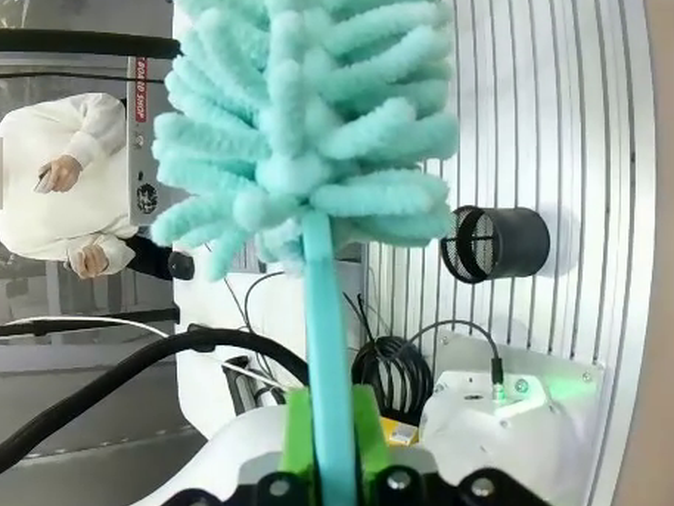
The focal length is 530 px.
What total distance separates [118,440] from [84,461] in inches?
7.93

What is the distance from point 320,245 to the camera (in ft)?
0.47

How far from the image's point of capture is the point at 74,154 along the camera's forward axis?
4.093 ft

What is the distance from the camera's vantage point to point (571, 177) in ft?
1.78

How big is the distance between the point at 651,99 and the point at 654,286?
0.23m

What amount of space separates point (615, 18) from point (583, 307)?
1.035 ft

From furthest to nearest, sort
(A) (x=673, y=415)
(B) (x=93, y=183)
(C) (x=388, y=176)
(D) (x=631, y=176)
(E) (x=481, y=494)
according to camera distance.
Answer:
(B) (x=93, y=183) → (D) (x=631, y=176) → (A) (x=673, y=415) → (C) (x=388, y=176) → (E) (x=481, y=494)

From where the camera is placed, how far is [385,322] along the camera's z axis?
797mm

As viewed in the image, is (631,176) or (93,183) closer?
(631,176)

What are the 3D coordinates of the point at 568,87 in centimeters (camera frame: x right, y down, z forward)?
(25.8, -18.4, 53.4)

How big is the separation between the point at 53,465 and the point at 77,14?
7.228 ft

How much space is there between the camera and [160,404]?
97.32 inches

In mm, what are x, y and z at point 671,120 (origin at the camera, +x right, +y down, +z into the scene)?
(242, -97, 323)

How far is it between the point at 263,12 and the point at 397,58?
0.04 metres

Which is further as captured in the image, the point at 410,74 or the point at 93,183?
the point at 93,183

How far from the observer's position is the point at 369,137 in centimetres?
13.7

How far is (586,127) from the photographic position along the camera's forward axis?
52.2cm

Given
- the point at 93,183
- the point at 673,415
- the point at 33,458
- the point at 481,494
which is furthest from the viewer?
the point at 33,458

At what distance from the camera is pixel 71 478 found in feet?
6.97

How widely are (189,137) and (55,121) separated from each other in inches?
55.24

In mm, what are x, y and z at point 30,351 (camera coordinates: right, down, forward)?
(-1431, 454, 2163)

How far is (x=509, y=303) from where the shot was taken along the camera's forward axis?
61.2 cm

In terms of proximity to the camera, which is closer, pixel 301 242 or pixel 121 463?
pixel 301 242
